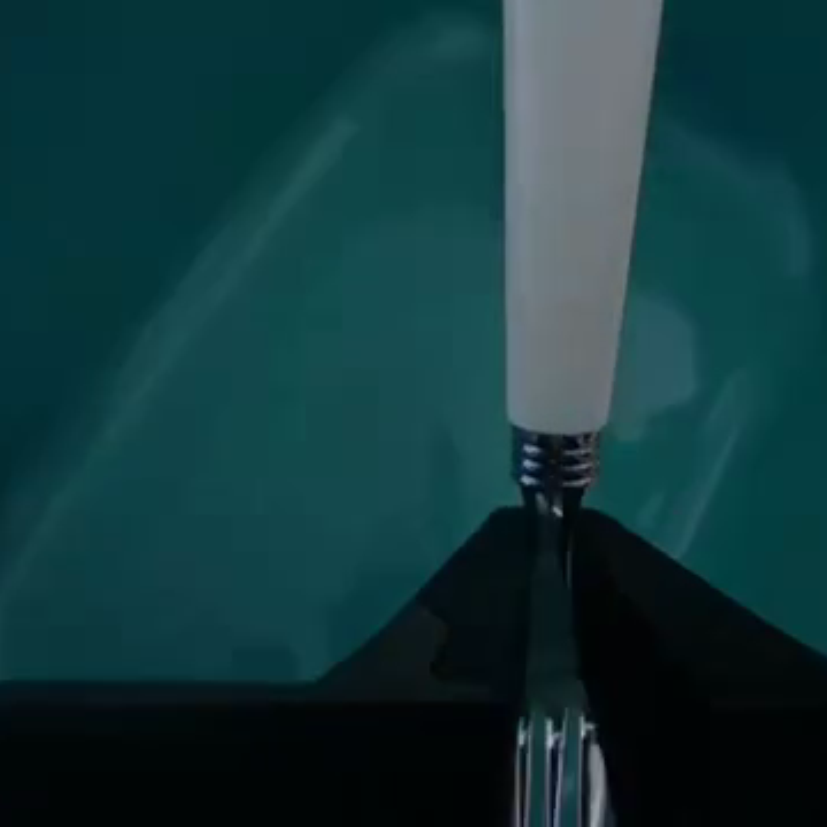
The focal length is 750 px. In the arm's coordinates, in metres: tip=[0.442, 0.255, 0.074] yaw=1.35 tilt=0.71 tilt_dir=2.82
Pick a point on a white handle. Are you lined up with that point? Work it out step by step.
White handle: at (575, 207)
Spot straight below the gripper: (563, 550)
Offset right in the image ≈ -0.006 m
Offset up in the image ≈ 0.026 m
Image right, in the arm's axes = (cos(yaw), sin(yaw)) = (cos(1.35), sin(1.35)) = (0.219, 0.976)
Image up, in the arm's axes = (-sin(yaw), cos(yaw)) = (-0.976, 0.219)
Move = offset right × image right + offset up × image up = -0.006 × (0.219, 0.976) + 0.026 × (-0.976, 0.219) = (-0.027, 0.000) m
Goal = tip + move = (0.442, 0.255) + (-0.027, 0.000) = (0.415, 0.255) m
Length of the move = √((-0.027)² + 0.000²) = 0.027 m
Lined up (within 0.02 m)? 0.027 ≥ 0.02, so no
